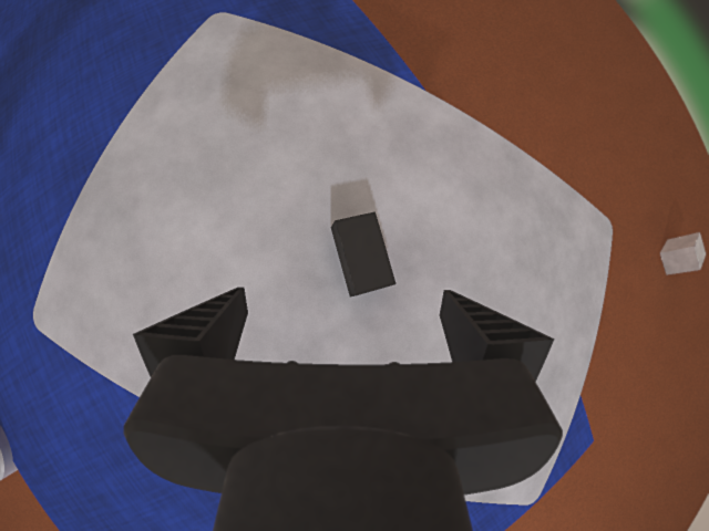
From where this photo was taken, how far away is the spot at (450, 247)?
A. 658 mm
B. 322 mm
C. 158 mm
D. 77 mm
Answer:
B. 322 mm
How much distance lies between the spot at (275, 159) and the block at (362, 253), point to point?
A. 74 mm
B. 123 mm
Answer:
B. 123 mm
Calculate the distance from the spot at (207, 13) to the spot at (311, 53).
A. 222 mm
B. 154 mm
Answer:
B. 154 mm
If you measured from the camera, would the spot at (311, 53) or the block at (362, 253) be closer?
A. the block at (362, 253)
B. the spot at (311, 53)
Answer:
A. the block at (362, 253)
What is the distance between the spot at (687, 260) and the spot at (101, 232), measured point to point?
A. 2442 mm
B. 751 mm
C. 1354 mm
D. 417 mm
Answer:
A. 2442 mm
